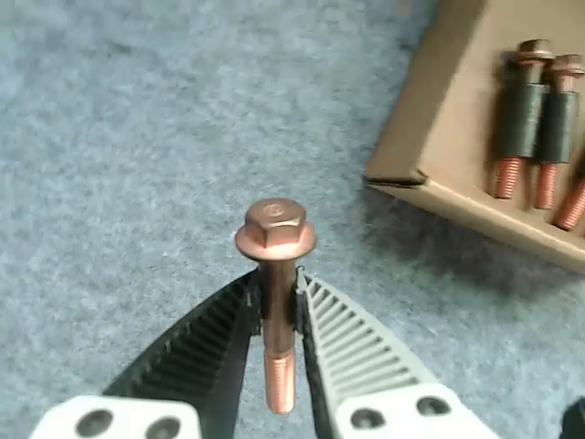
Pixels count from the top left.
camera to the copper bolt located at (274, 274) distance pls
(Unit: centimeters) 11.4 cm
Compared with pixel (494, 89), is pixel (6, 106) closer to the camera? (Y/N) Y
Tell me the distance from the viewpoint to pixel (247, 380). (Unit: centimeters) 19.7 cm
what depth is the cardboard box located at (430, 173) at
(Unit: centimeters) 14.8 cm
depth from camera for pixel (498, 235)
(Unit: centimeters) 19.4 cm
How far from the camera would you say pixel (170, 205) is? (Unit: centimeters) 18.3 cm
How much distance separates the camera from pixel (89, 180)? (Unit: centimeters) 17.5 cm
